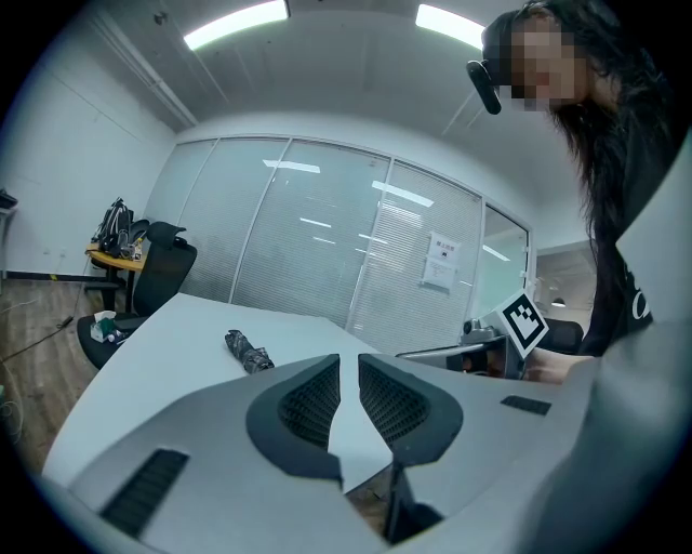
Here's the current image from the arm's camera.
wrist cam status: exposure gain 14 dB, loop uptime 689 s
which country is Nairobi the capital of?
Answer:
Kenya
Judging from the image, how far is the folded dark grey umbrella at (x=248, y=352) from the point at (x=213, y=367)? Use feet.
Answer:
0.3
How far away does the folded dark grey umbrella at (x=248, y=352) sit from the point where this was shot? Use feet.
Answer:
1.2
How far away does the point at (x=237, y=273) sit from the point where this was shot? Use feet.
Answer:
4.2
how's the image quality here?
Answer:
Strong fisheye distortion with dark corners, but it's evenly lit and mostly sharp, with the person's face pixelated.
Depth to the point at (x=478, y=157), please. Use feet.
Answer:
4.7
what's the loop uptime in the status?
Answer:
689 s
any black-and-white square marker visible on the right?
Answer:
Yes, there's one
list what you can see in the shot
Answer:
A folded dark umbrella on a white table, gripper jaws, office chairs, a backpack on a desk, a glass partition with paper notices, a square marker and a person with long dark hair.
